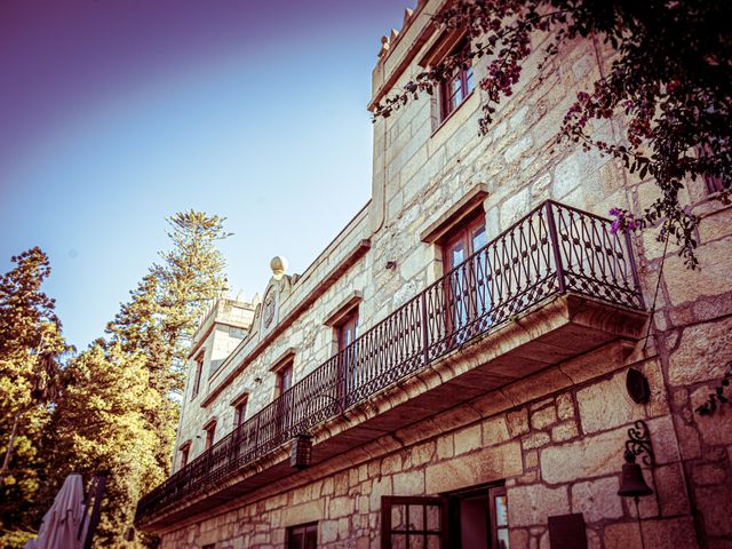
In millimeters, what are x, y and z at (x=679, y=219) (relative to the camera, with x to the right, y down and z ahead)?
(2160, -382, 3885)

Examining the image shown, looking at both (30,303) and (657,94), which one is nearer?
(657,94)

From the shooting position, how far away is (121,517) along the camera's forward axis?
1964 cm

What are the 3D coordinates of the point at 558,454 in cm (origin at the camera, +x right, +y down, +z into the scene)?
(153, 143, 447)

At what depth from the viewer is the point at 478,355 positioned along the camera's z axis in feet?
15.1

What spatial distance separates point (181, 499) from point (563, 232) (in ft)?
35.4

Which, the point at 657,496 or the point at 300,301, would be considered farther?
the point at 300,301

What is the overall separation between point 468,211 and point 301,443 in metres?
3.48

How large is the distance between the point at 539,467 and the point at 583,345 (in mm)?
1100

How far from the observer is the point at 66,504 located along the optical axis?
27.3ft

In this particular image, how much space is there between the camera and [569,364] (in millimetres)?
4516

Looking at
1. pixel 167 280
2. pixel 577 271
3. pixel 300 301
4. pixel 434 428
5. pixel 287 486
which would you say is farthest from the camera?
pixel 167 280

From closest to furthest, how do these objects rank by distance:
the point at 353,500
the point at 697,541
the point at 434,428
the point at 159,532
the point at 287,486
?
the point at 697,541
the point at 434,428
the point at 353,500
the point at 287,486
the point at 159,532

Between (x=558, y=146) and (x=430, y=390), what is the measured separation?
271 centimetres

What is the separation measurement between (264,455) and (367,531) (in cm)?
213

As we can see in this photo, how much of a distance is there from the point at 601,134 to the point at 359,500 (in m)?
4.98

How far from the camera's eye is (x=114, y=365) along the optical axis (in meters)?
17.4

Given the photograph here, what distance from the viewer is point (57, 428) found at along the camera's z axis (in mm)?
17188

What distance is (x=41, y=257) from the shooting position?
61.2 ft

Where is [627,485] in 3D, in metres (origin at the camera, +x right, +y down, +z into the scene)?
(1.66, 1.34, 3.59)

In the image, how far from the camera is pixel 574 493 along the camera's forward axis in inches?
167

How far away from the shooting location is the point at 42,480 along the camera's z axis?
728 inches

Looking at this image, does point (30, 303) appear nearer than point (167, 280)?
Yes
